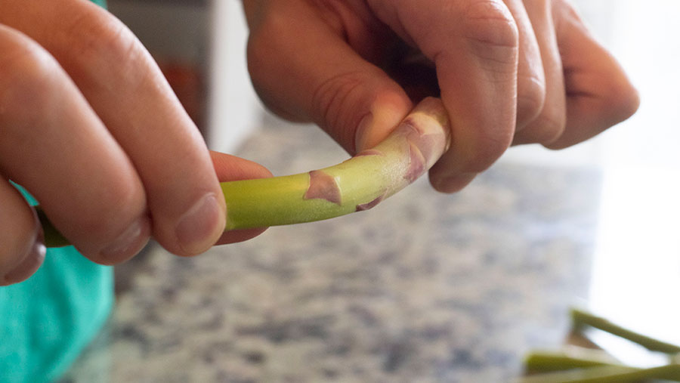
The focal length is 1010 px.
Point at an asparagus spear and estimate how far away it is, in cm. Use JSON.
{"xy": [335, 179], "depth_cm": 22.9}
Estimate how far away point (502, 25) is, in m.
0.274
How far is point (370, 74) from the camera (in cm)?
30.8
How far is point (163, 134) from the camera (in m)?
0.216
